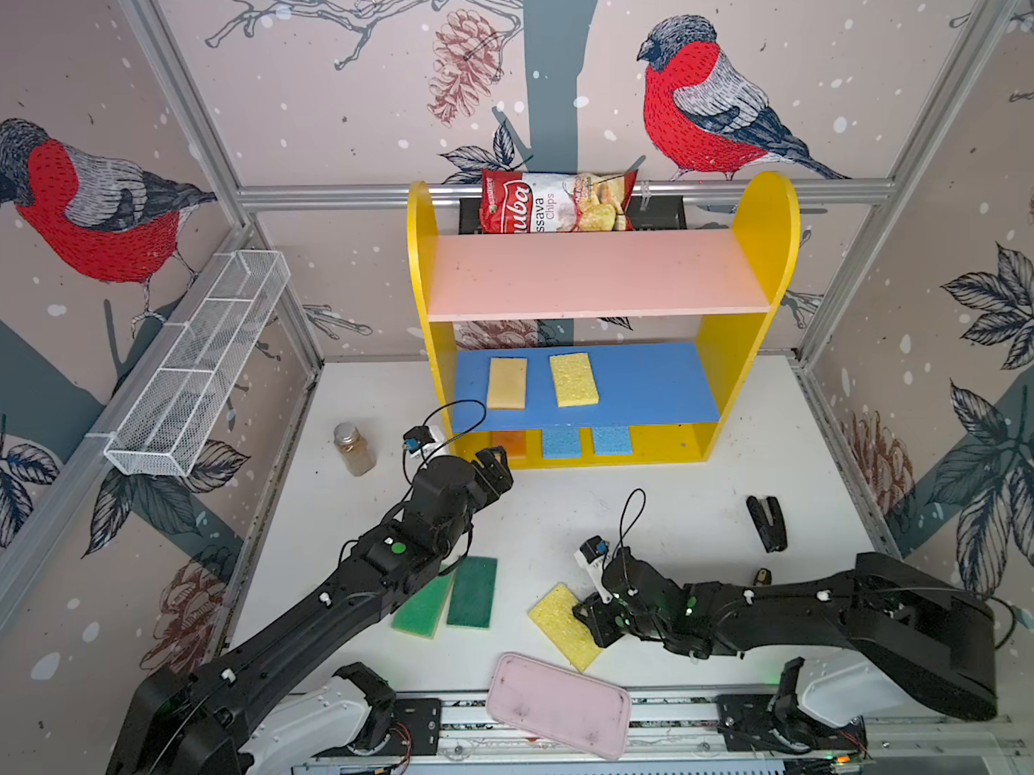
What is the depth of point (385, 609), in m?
0.543
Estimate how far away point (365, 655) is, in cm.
80.3
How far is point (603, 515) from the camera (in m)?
0.973
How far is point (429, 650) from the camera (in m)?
0.819
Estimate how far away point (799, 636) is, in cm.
52.8
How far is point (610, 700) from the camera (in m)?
0.747
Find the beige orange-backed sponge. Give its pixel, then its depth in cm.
(506, 389), 96.2 cm
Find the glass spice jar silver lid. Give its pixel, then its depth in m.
(359, 456), 0.980 m
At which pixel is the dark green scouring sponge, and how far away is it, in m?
(474, 583), 0.869 m
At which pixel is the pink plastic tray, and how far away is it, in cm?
(537, 699), 74.9 cm
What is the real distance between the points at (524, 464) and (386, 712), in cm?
48.9
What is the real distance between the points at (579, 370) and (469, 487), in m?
0.459
